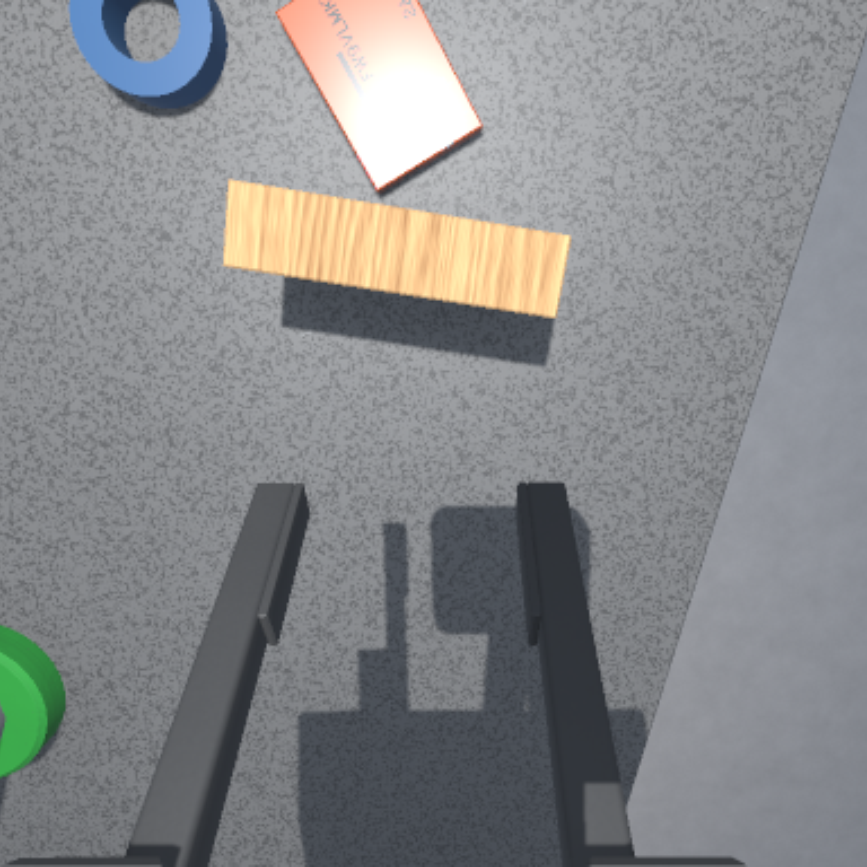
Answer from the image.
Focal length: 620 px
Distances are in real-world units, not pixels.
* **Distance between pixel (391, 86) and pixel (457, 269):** 112 mm
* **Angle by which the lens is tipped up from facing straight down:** 14°
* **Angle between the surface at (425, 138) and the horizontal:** 0°
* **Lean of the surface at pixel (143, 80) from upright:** 90°
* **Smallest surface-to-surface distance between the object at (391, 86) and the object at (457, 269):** 13 mm
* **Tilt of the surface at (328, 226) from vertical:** 90°
